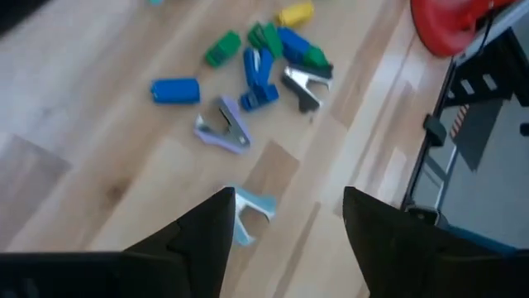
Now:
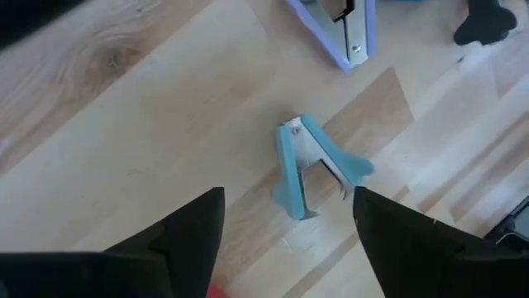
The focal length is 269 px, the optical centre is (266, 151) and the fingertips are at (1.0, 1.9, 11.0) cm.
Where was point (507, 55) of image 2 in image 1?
[339, 104]
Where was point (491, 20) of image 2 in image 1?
[309, 98]
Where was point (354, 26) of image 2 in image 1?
[236, 131]
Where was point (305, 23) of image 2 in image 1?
[207, 142]
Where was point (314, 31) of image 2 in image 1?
[215, 142]
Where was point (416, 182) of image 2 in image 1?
[323, 196]
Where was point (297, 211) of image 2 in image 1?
[243, 240]
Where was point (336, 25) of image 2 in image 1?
[227, 135]
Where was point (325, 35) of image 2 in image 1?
[223, 141]
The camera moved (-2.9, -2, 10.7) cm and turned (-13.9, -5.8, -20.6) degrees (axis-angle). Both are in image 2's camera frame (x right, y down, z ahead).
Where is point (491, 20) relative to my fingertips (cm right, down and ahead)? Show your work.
Match in image 1: (309, 98)
Lens distortion: small
Without the rotation = (309, 98) rotated by (13.9, 5.8, 20.6) degrees = (371, 51)
Disparity in x = 371 - 491 = -120 px
Pixels from centre = 371 - 266 = 105 px
Depth = (focal length × move right - pixels from centre × move ahead) / disparity = (269 × (-2.9) - 105 × 10.7) / (-120) = (-780.1 - 1123.5) / (-120) = -1903.6 / (-120) = 15.9 cm
Right of the camera ≈ 13.5 cm
Down from the camera ≈ -7.8 cm
Offset = (right, down, depth) - fingertips = (13.5, -7.8, 15.9) - (1.0, 1.9, 11.0) = (12.5, -9.7, 4.9) cm
Is that point where the fingertips would close? no
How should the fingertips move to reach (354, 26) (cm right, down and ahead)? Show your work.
Match in image 1: (236, 131)
Lens distortion: small
Without the rotation = (236, 131) rotated by (13.9, 5.8, 20.6) degrees = (283, 59)
Disparity in x = 283 - 354 = -71 px
Pixels from centre = 283 - 266 = 17 px
Depth = (focal length × move right - pixels from centre × move ahead) / disparity = (269 × (-2.9) - 17 × 10.7) / (-71) = (-780.1 - 181.9) / (-71) = -962 / (-71) = 13.5 cm
Right of the camera ≈ 4.5 cm
Down from the camera ≈ -6.4 cm
Offset = (right, down, depth) - fingertips = (4.5, -6.4, 13.5) - (1.0, 1.9, 11.0) = (3.5, -8.3, 2.5) cm
Is that point where the fingertips would close? no
